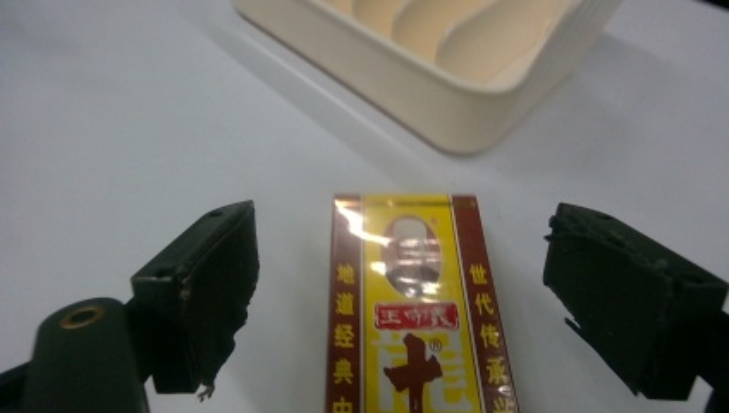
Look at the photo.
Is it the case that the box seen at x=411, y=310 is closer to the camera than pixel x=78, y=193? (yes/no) yes
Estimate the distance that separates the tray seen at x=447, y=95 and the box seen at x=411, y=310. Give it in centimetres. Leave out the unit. 9.1
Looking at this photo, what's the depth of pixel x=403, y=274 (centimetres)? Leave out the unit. 13.3
